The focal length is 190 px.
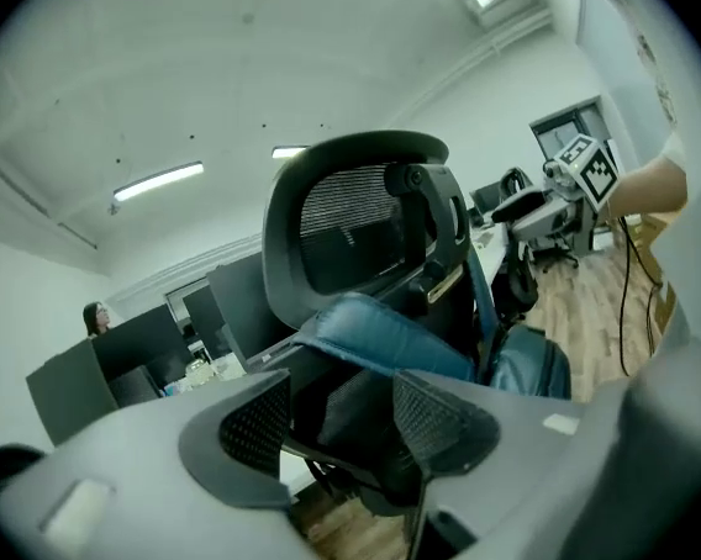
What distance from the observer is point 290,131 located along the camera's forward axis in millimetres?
2348

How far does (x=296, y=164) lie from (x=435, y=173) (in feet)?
0.42

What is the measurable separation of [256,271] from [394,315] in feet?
1.67

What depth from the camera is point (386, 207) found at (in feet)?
0.68

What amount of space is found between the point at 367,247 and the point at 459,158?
3.02 metres

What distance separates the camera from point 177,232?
2.13 m

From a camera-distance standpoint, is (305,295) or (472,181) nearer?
(305,295)

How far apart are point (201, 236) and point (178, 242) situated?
387mm

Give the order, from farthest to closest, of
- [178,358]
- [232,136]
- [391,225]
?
[232,136] > [178,358] > [391,225]

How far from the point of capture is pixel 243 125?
1843 mm

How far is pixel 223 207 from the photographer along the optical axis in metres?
2.46

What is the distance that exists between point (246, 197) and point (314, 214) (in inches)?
125.84

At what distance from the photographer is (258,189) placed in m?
2.69

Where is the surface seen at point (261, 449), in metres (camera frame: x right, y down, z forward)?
(-0.045, 0.087, 0.069)

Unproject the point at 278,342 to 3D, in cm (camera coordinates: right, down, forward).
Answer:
(-22.0, 19.1, 52.9)

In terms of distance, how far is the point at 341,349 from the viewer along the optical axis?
0.15 m

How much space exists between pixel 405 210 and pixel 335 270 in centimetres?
10.9

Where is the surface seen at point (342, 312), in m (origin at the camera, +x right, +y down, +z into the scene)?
(-0.007, 0.029, 0.160)

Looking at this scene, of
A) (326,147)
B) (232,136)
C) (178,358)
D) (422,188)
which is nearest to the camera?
(326,147)

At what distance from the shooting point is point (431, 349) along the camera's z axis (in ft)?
0.57

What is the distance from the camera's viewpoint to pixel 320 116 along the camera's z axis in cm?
230.7

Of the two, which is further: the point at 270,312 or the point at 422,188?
the point at 270,312

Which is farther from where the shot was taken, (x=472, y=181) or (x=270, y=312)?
(x=472, y=181)
